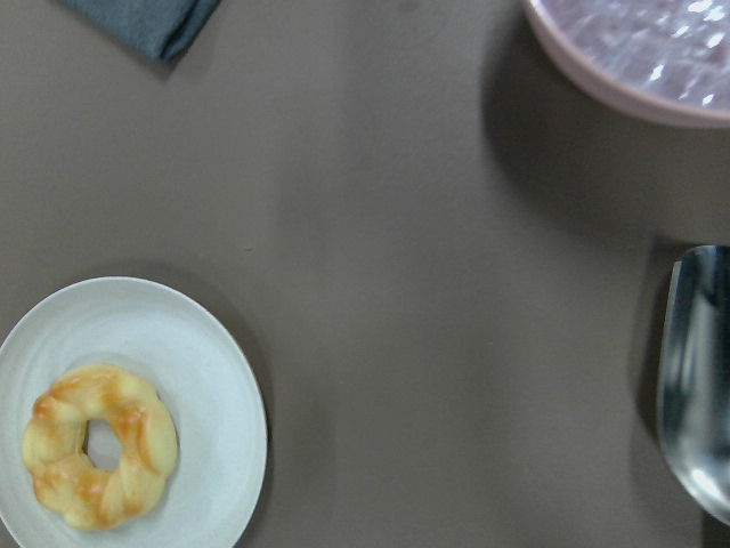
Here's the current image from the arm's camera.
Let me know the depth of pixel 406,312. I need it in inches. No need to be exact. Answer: 13in or so.
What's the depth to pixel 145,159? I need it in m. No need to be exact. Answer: 0.36m or so.
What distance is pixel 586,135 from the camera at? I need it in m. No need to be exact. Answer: Around 0.32m.
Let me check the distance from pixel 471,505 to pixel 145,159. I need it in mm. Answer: My estimate is 310mm.
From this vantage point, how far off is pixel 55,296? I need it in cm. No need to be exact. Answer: Somewhere near 34cm.
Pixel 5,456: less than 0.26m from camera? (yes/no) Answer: no
